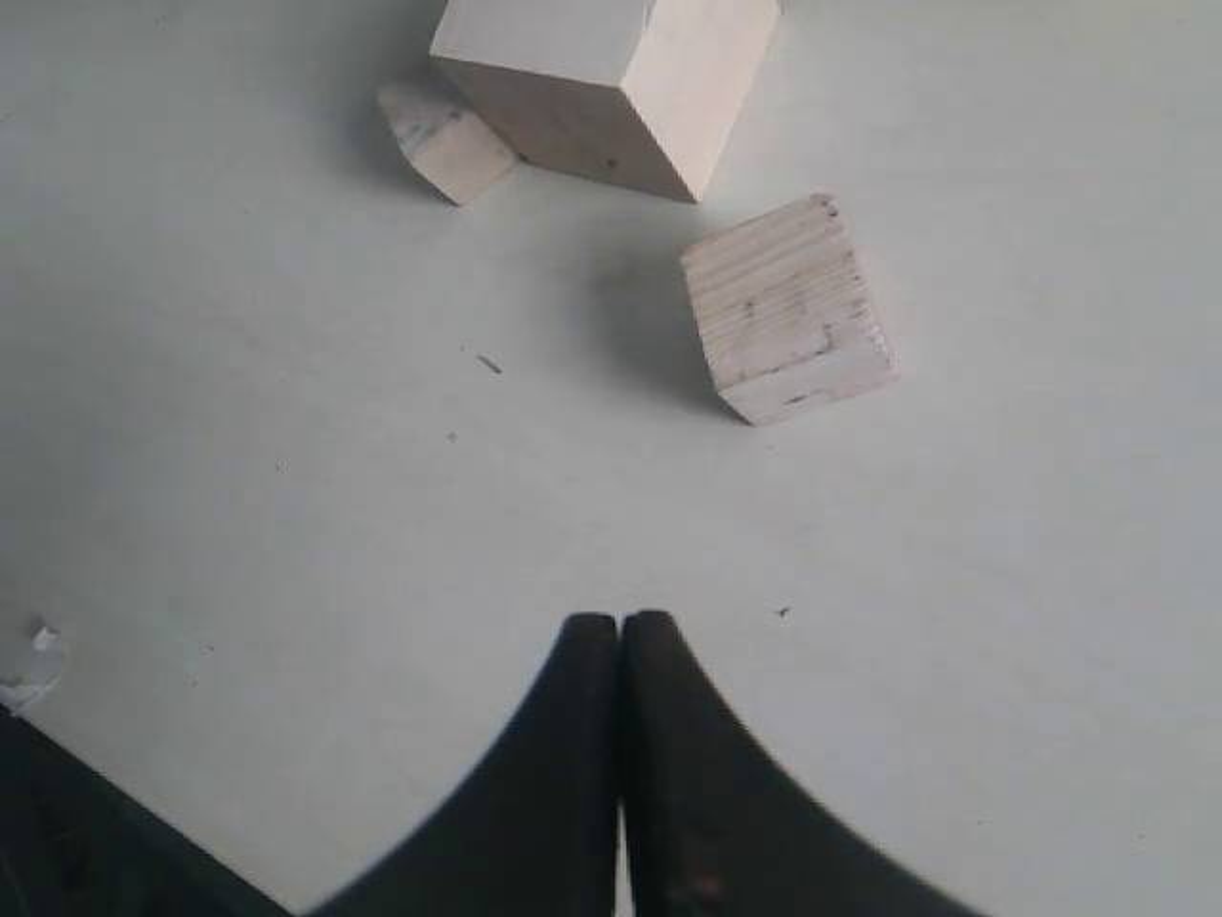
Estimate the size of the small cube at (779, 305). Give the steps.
True size ≈ 6.3 cm
Edge pixels: (750, 223), (815, 404)
Size in the image = √((815 − 750)² + (404 − 223)²) = 192 px
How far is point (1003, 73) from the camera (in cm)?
32.7
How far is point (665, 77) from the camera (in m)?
0.310
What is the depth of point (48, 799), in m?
0.414
